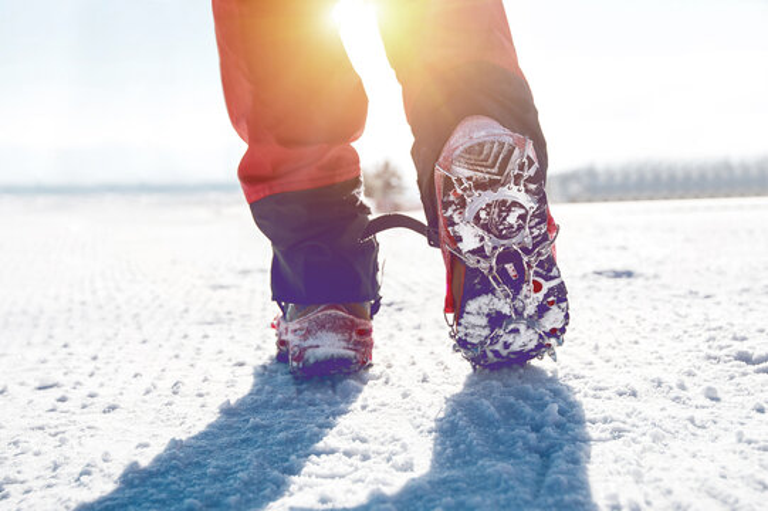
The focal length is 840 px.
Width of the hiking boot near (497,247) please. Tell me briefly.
12.1 cm or so.
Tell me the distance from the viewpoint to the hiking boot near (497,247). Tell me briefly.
Maybe 90.5 cm.
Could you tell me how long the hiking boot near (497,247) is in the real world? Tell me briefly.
Roughly 27.0 cm.
